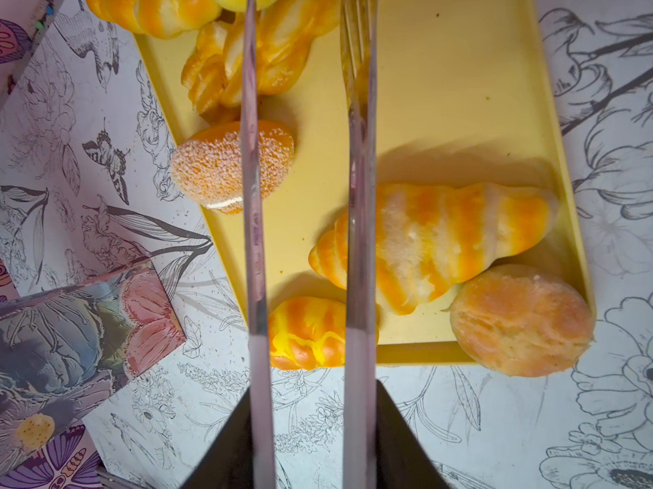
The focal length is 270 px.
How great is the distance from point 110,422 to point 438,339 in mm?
708

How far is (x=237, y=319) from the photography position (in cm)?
31.0

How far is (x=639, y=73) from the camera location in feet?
0.451

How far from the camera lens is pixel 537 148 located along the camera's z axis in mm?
158

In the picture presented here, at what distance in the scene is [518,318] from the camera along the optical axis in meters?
0.154

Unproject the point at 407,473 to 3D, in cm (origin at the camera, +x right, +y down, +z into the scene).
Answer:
(1.7, 4.6, 6.1)

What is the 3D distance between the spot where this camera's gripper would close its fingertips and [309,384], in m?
0.215

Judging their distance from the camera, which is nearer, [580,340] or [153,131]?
[580,340]

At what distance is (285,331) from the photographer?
228mm

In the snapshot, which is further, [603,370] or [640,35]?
[603,370]

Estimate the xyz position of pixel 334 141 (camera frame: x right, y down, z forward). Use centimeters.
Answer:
(0.6, -7.2, 20.4)

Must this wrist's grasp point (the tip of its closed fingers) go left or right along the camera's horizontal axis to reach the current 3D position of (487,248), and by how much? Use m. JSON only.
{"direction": "right", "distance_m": 0.090}

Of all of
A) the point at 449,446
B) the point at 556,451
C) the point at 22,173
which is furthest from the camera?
the point at 22,173

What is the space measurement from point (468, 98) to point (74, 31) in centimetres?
40.8

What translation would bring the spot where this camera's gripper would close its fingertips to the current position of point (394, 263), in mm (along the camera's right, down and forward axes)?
(43, -39, 67)

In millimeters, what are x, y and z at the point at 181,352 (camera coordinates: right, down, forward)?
(-203, 140, 378)

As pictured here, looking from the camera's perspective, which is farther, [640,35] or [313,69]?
[313,69]

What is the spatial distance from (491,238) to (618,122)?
82mm

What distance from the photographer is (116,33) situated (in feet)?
0.871

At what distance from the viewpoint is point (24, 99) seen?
1.203 feet

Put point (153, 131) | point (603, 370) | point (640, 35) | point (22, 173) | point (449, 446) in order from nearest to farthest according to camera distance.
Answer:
point (640, 35) → point (603, 370) → point (449, 446) → point (153, 131) → point (22, 173)

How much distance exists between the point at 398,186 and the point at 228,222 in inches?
6.73

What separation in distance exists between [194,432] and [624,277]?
525 millimetres

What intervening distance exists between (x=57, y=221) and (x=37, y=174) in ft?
0.231

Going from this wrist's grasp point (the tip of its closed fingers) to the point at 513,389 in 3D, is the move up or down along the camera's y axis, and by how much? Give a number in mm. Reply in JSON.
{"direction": "down", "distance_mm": 49}

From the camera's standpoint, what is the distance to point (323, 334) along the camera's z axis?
220mm

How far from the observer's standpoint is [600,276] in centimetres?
16.7
